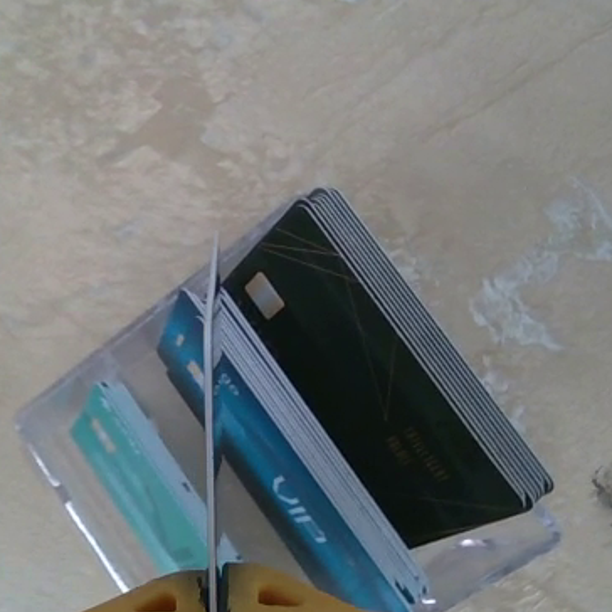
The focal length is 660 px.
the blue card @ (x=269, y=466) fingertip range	8 cm.
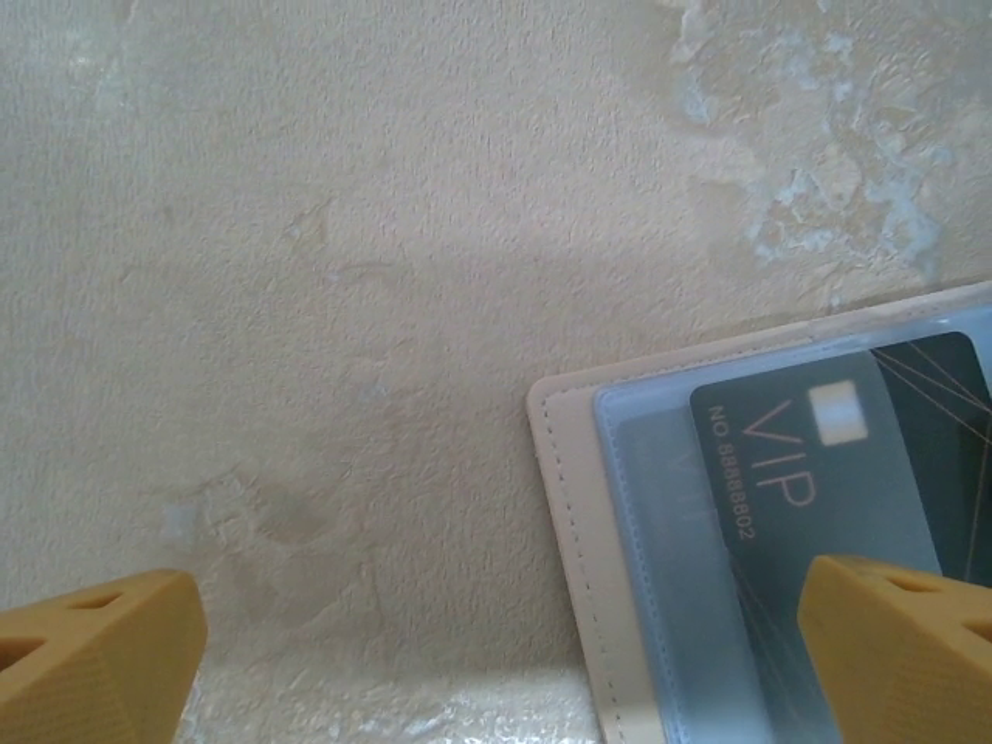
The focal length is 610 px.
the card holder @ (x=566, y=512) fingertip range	3 cm.
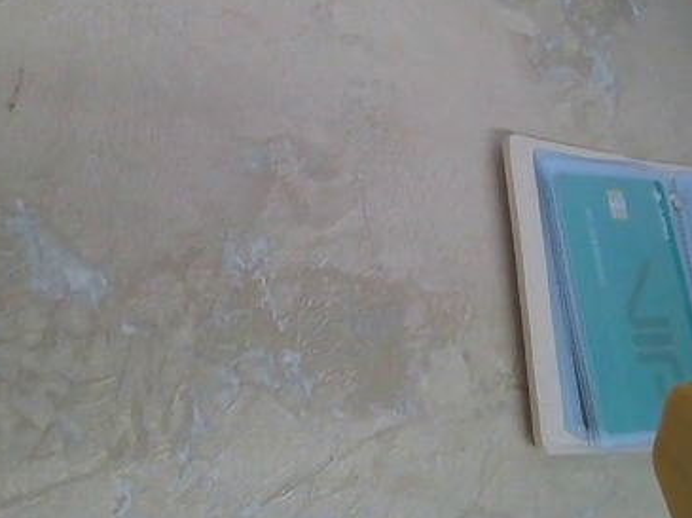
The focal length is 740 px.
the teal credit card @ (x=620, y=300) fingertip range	19 cm.
